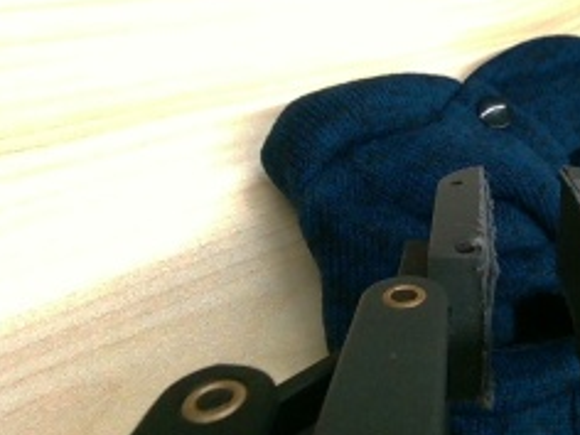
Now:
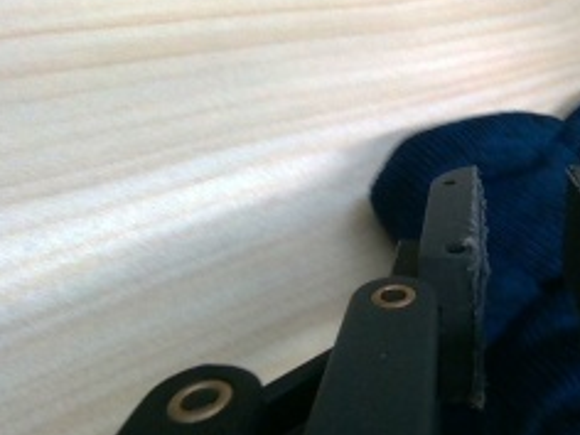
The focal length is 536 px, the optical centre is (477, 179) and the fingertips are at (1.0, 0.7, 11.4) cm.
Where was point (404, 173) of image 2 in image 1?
[288, 132]
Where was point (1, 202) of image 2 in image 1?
out of view
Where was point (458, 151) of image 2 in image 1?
[343, 109]
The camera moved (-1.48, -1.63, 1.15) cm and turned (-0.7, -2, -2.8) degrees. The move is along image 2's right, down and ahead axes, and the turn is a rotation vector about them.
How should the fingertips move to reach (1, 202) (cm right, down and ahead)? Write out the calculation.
In image 1: out of view, so can't triangulate
Estimated depth ≈ 10.9 cm
Right of the camera = (x − centre x) × depth / focal length = (1 − 477) × 10.9 / 536 = -9.7 cm
Down from the camera = (y − centre y) × depth / focal length = (202 − 179) × 10.9 / 536 = 0.5 cm
From the fingertips = (right, down, depth) − fingertips = (-9.7, 0.5, 10.9) − (1.0, 0.7, 11.4) = (-10.7, -0.2, -0.5) cm
Between the fingers? no
